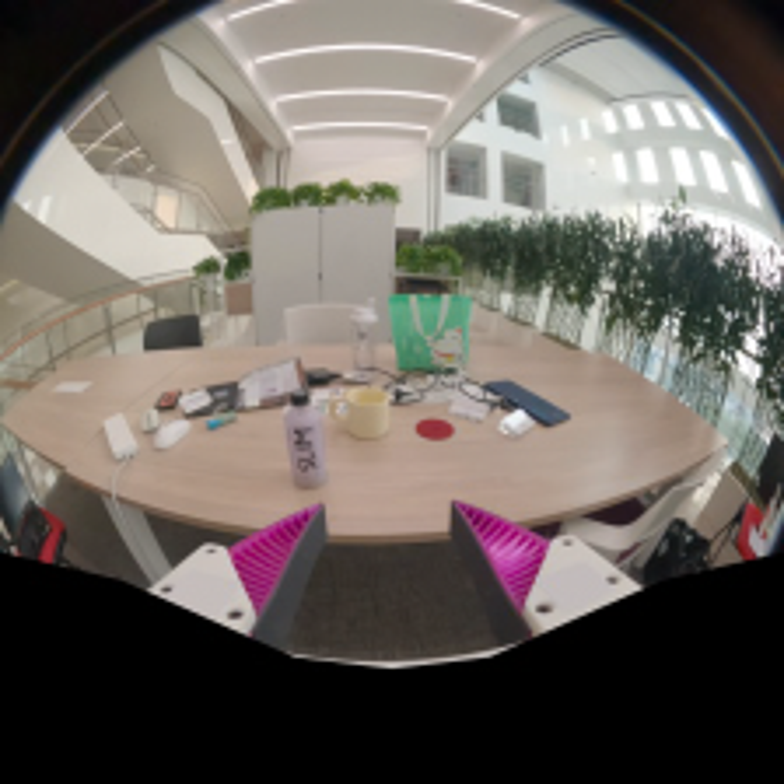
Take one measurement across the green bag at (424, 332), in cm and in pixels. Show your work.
True size ≈ 24.5 cm
Edges: (393, 332), (467, 332)
Size in pixels = 467 − 393 = 74 px
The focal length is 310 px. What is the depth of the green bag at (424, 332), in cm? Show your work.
Depth = focal length × true size ÷ size in pixels = 310 × 24.5 ÷ 74 = 102.6 cm
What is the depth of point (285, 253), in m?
2.908
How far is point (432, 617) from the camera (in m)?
1.070
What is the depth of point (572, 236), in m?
2.511
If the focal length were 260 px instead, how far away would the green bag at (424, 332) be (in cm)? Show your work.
Depth = focal length × true size ÷ size in pixels = 260 × 24.5 ÷ 74 = 86.1 cm
